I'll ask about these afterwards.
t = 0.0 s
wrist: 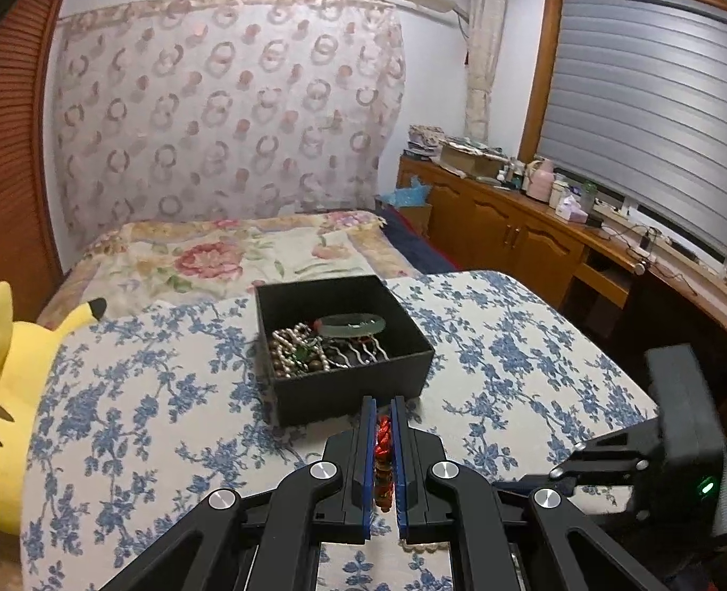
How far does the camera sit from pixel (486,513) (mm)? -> about 57 millimetres
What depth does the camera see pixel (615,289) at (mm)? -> about 1023 millimetres
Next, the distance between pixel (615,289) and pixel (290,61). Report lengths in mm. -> about 2116 millimetres
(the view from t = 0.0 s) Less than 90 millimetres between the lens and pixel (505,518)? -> yes
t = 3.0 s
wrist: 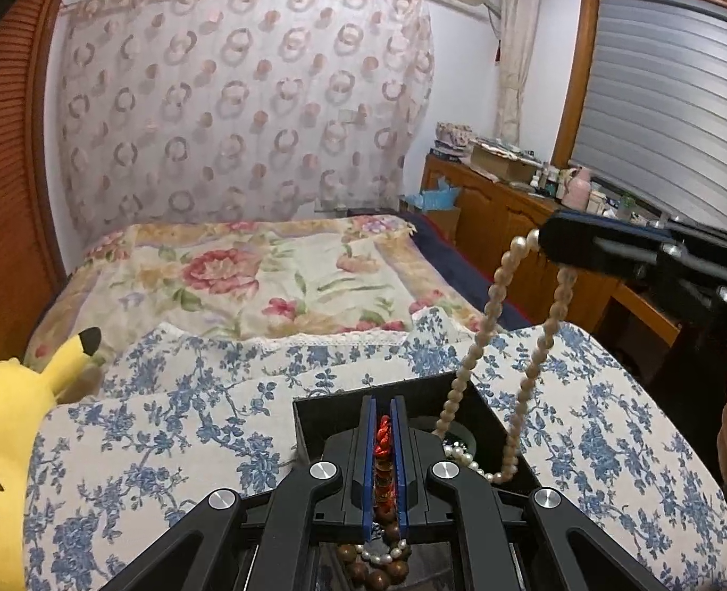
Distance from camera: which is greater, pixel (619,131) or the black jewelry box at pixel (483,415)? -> pixel (619,131)
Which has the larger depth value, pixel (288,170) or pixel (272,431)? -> pixel (288,170)
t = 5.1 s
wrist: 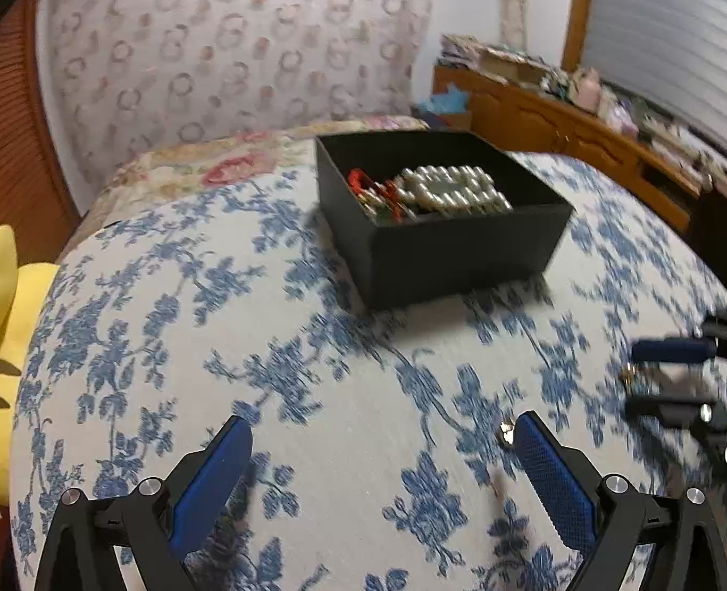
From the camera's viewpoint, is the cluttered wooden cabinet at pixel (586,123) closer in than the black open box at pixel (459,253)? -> no
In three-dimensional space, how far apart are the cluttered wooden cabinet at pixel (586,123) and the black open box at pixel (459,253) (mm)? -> about 1465 millimetres
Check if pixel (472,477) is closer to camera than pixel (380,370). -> yes
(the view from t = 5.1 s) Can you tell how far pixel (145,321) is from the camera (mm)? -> about 170 millimetres
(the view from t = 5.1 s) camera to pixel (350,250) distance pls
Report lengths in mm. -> about 180 millimetres
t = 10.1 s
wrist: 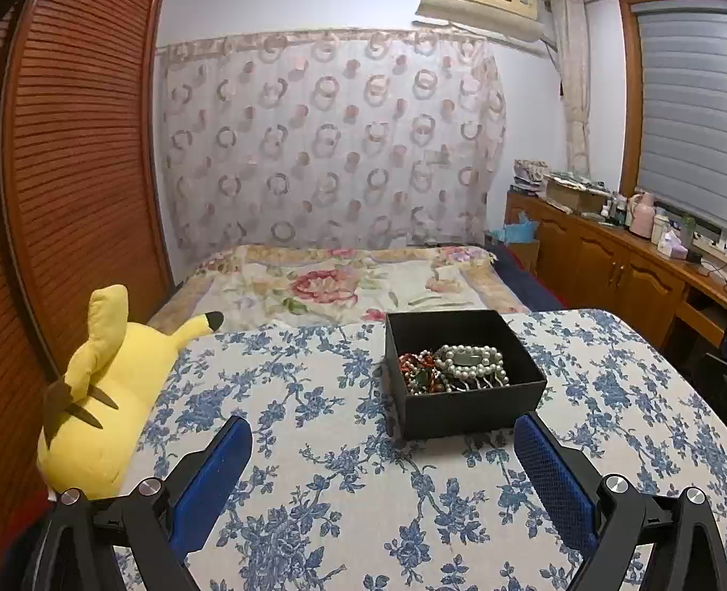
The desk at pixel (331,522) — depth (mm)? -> about 195 millimetres
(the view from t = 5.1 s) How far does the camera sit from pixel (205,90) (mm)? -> about 1459 millimetres
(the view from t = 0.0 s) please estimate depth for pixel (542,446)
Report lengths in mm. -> about 241 millimetres
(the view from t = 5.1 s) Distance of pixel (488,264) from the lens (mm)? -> about 172 millimetres
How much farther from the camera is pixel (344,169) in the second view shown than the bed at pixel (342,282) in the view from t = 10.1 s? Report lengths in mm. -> 734 millimetres
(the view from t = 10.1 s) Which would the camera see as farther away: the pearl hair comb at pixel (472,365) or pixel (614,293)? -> pixel (614,293)
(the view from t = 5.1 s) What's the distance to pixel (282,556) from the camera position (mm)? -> about 91 millimetres
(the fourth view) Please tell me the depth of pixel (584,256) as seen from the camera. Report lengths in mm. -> about 1459 millimetres
